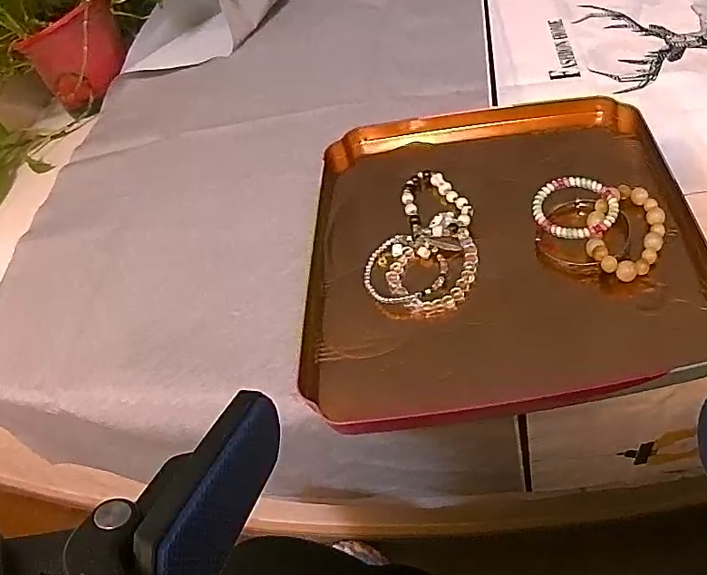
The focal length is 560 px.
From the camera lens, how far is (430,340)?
1.096ft

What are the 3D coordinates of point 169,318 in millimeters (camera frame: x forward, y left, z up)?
(410, 141, -25)

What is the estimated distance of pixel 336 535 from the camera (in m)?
0.746

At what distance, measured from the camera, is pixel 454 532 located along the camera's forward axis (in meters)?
0.699

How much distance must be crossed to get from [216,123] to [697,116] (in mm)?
469

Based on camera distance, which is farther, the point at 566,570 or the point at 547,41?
the point at 566,570

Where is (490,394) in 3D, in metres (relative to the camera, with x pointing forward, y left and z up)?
(0.302, -0.075, -0.061)

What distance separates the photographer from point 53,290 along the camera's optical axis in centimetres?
47.7

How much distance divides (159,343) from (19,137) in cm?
50.0

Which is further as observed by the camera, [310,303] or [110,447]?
[110,447]

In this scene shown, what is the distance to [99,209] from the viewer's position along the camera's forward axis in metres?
0.534

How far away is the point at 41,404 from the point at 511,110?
46.0 cm

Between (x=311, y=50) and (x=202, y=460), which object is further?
(x=311, y=50)

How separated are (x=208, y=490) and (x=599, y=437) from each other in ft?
0.984

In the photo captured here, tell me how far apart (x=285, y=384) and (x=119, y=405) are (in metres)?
0.138

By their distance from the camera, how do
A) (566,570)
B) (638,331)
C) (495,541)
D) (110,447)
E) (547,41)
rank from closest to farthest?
(638,331)
(110,447)
(547,41)
(566,570)
(495,541)

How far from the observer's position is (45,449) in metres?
0.487

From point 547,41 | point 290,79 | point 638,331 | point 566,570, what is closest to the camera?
point 638,331

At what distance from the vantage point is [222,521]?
9.3cm

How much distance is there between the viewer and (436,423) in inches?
11.63

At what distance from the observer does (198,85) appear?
638 millimetres

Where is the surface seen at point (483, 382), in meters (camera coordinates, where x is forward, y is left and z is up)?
(0.307, -0.072, -0.054)

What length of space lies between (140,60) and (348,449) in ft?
1.966
